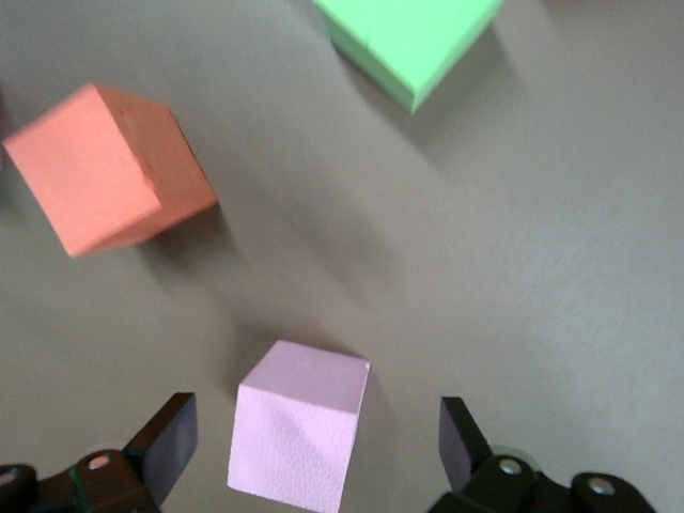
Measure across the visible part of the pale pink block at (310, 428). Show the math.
Actual size ~ 6.0 cm
Edge pixels: (236, 411), (355, 439)
Size in the image = sqrt((355 - 236)**2 + (439 - 411)**2) = 122 px
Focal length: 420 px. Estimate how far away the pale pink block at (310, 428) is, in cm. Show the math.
Distance = focal length * actual size / size in the image = 420 * 6.0 / 122 = 20.7 cm
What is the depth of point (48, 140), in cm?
19.4
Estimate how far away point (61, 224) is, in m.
0.201
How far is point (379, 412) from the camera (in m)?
0.262
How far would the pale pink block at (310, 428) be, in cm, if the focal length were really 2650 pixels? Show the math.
Distance = focal length * actual size / size in the image = 2650 * 6.0 / 122 = 130.3 cm
